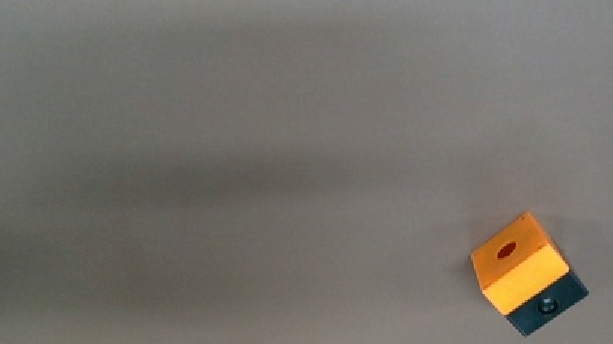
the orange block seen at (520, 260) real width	73mm.
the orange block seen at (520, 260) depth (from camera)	507mm.
